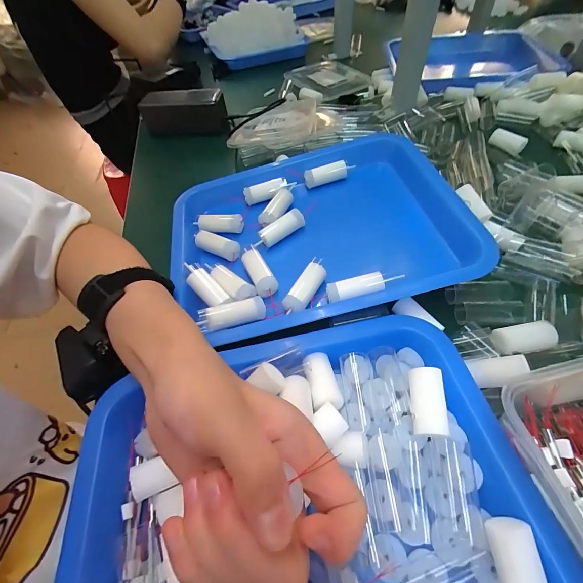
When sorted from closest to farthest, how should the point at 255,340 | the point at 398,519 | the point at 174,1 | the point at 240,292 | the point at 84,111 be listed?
the point at 398,519 < the point at 255,340 < the point at 240,292 < the point at 174,1 < the point at 84,111

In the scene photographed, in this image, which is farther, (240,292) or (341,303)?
(240,292)

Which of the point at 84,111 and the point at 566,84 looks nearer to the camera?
the point at 566,84

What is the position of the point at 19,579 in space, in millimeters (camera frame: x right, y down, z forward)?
(-237, 251, 256)

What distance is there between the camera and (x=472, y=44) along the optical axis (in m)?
0.663

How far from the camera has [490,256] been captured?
0.784 feet

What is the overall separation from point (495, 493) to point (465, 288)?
15.9 centimetres

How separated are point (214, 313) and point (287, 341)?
65 millimetres

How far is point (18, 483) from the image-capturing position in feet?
0.878

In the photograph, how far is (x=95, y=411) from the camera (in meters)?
0.209

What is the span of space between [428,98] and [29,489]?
2.345ft

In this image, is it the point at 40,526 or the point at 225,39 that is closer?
the point at 40,526

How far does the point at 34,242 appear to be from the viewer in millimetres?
234

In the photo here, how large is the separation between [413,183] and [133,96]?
586mm

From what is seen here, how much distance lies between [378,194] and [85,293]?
0.316 m

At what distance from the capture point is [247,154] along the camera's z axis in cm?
43.3

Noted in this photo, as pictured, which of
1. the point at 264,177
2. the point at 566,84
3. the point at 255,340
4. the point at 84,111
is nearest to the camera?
the point at 255,340

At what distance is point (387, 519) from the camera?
17.7 centimetres

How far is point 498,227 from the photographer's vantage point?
297 millimetres

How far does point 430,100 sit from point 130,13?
66.7 cm

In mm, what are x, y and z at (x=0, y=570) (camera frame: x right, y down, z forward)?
(-249, 239, 253)

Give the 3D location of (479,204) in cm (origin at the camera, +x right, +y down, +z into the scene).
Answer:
(19.3, -9.0, 30.2)

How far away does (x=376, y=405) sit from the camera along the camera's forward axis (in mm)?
212
